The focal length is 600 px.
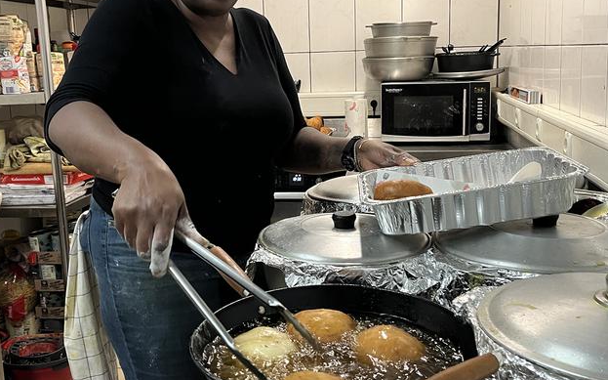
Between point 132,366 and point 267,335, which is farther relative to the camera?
point 132,366

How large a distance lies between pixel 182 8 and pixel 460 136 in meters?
1.68

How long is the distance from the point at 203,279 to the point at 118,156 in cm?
44

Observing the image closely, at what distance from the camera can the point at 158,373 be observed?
122 centimetres

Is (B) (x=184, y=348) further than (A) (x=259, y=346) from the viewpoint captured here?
Yes

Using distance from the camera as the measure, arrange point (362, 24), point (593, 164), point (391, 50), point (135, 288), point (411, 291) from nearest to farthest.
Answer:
point (411, 291) < point (135, 288) < point (593, 164) < point (391, 50) < point (362, 24)

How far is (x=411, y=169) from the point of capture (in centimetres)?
137

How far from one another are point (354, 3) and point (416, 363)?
8.74ft

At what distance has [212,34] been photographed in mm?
1303

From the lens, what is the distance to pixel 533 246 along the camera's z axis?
0.97m

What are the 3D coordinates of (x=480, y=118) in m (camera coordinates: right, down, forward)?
(0.77, -0.31, 2.64)

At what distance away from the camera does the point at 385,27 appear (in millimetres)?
2710

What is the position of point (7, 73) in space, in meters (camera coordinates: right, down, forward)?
(-1.12, -0.44, 2.24)

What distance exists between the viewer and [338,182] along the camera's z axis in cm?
161

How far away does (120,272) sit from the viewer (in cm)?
122

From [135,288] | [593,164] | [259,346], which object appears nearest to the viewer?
[259,346]

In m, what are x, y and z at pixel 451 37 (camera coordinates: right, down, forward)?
(0.77, -0.80, 3.15)

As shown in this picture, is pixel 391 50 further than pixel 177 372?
Yes

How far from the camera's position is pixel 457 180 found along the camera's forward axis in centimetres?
139

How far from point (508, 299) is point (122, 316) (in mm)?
776

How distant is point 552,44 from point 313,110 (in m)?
1.42

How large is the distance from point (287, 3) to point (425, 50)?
0.89 metres

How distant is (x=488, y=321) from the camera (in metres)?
0.74
